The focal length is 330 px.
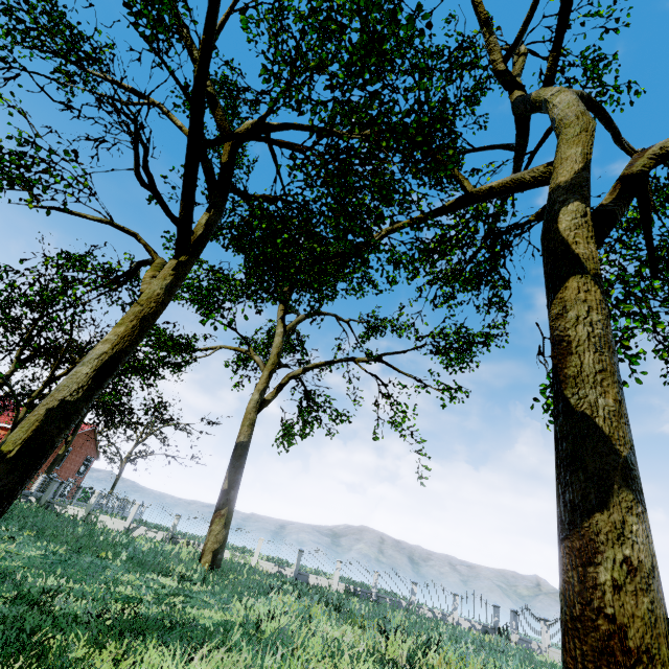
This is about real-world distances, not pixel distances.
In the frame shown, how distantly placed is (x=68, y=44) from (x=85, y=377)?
1183 centimetres

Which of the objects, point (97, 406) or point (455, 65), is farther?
point (97, 406)

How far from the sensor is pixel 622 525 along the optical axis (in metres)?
3.34

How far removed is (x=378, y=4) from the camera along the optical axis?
518 cm

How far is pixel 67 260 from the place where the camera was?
17.1m

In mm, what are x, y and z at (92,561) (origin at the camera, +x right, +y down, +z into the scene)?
(-8557, 8039, 11828)

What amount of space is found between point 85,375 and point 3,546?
919cm

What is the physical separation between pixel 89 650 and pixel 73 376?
4519 mm

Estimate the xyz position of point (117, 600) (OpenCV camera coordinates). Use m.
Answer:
(-5.59, 6.85, 8.62)

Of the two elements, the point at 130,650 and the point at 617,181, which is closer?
the point at 130,650

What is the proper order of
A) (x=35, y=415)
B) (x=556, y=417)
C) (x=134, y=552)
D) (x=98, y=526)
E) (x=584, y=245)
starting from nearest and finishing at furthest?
(x=556, y=417), (x=584, y=245), (x=35, y=415), (x=134, y=552), (x=98, y=526)

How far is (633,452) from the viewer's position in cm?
383

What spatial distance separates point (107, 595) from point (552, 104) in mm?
15983

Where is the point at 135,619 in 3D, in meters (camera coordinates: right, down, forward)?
(-4.20, 6.01, 7.05)

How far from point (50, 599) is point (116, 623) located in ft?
6.94

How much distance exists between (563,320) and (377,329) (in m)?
35.5

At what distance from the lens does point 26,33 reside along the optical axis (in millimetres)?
9734

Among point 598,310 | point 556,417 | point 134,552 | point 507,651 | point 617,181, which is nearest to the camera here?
point 556,417

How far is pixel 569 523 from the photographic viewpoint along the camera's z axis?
360 cm

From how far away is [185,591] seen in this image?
1207cm

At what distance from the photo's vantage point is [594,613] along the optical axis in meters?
3.12

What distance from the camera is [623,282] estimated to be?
377 inches

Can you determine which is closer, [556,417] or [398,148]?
[556,417]
